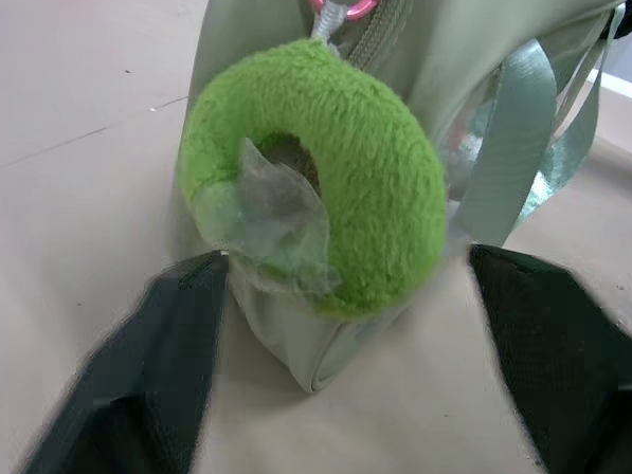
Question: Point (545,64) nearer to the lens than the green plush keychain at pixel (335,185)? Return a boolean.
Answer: false

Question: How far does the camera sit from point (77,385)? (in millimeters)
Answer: 59

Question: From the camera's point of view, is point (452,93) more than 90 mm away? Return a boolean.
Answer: true

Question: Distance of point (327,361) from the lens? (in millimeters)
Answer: 161

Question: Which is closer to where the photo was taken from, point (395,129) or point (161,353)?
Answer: point (161,353)

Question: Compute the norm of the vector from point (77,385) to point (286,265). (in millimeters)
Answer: 47

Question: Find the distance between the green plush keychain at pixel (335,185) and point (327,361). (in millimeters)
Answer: 92

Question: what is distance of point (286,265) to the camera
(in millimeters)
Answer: 93

